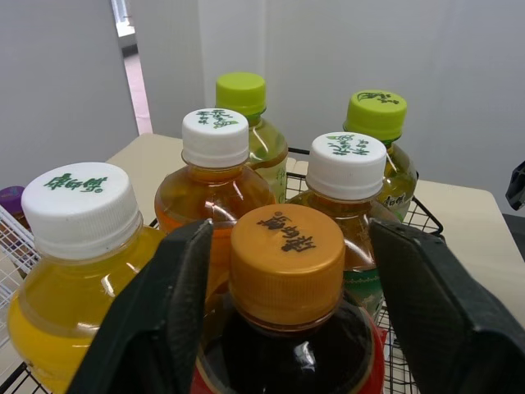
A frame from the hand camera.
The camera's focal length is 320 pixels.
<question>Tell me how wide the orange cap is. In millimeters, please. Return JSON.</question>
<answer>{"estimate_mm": 28}</answer>
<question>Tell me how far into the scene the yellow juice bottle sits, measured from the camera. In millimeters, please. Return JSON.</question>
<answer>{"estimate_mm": 103}</answer>
